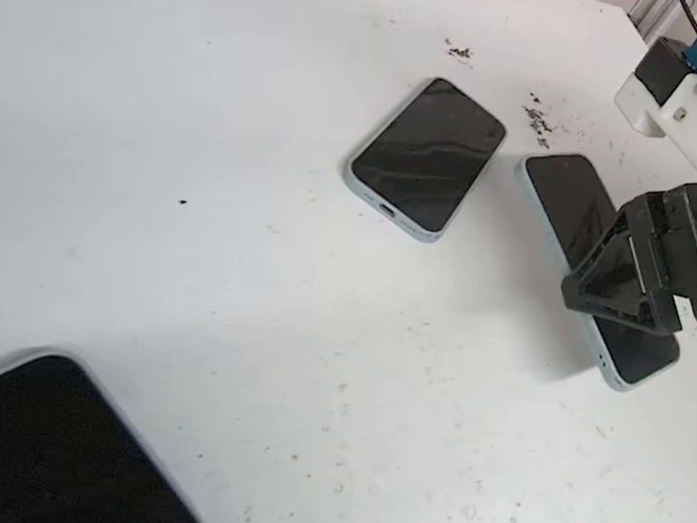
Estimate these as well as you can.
Input: Distance of the point at [294, 137] relative to the point at [84, 281] (cm)?
Output: The distance is about 14.9cm.
Input: Depth reading at the point at [98, 502] (cm)?
Output: About 28.6cm from the camera.
Input: The point at [337, 437] — depth (cm)?
Output: 33.8cm or so.
Input: Which object has the greater depth, the point at [308, 319] or the point at [294, 137]?
Output: The point at [294, 137] is the more distant one.
